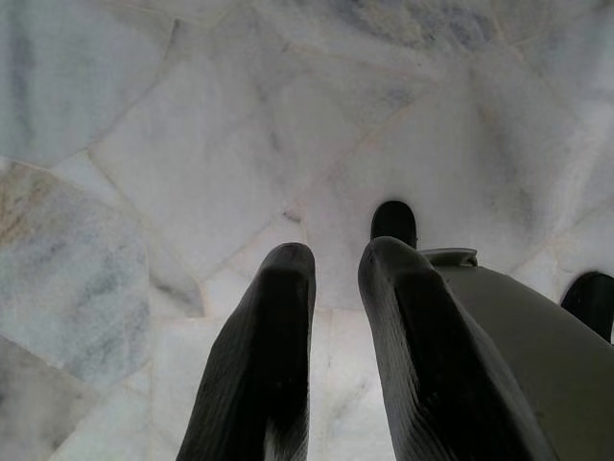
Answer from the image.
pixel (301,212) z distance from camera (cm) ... 66.5
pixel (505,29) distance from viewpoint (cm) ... 61.9
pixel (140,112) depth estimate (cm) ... 68.9
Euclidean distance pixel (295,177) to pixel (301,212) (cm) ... 6.1
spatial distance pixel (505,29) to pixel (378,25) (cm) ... 20.0
